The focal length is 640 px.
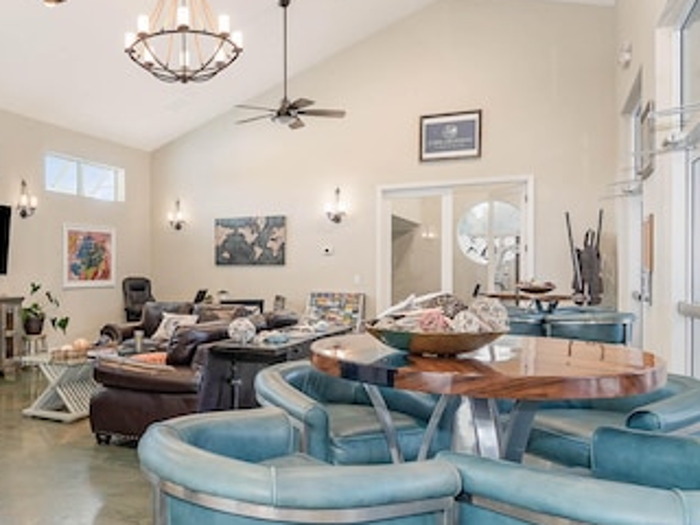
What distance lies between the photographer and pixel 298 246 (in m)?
9.28

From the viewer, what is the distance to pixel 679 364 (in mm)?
3973

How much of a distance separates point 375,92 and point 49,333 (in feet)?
17.8

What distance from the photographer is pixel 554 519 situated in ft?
3.86

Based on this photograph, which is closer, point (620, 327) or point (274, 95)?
point (620, 327)

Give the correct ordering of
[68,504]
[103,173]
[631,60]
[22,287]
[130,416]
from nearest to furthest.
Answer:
[68,504]
[130,416]
[631,60]
[22,287]
[103,173]

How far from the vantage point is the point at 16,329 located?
6.78 m

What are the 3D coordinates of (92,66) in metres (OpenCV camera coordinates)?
(-2.92, -2.24, 6.91)

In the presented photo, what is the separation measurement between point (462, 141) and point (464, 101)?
0.50 m

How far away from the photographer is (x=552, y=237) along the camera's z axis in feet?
27.4

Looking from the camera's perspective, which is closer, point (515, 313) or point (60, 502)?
point (60, 502)

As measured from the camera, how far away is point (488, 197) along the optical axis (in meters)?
8.66

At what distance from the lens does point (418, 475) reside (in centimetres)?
124

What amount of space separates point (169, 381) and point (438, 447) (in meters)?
2.24

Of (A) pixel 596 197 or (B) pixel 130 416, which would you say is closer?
(B) pixel 130 416

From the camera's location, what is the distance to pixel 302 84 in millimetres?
9370

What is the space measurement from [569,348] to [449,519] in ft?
3.41

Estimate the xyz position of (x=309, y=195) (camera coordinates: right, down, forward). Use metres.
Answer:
(-0.63, -0.95, 9.28)

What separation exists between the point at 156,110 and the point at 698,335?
700 centimetres

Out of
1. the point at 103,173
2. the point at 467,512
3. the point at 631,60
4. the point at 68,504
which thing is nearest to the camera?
the point at 467,512

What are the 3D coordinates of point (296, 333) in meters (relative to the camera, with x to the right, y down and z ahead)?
(-0.42, 0.53, 4.79)

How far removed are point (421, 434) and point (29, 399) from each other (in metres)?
4.68

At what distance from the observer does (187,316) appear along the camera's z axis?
23.8ft
